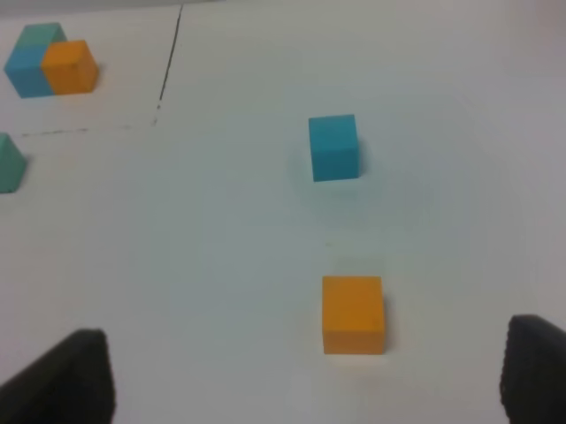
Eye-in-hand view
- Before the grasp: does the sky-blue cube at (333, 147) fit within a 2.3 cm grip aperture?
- No
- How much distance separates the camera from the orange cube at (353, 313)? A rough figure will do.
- 35 cm
